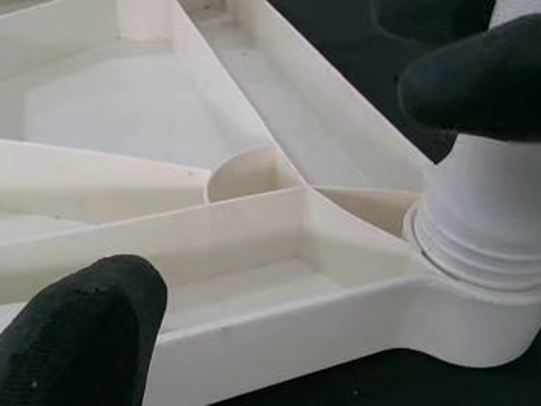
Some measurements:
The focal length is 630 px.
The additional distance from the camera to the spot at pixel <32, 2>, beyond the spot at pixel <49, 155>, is 4.8 inches.
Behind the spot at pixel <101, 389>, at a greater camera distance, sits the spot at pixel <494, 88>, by 1.6 inches.
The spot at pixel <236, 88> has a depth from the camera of 11.2 inches.
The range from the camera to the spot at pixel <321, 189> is 8.7 inches.
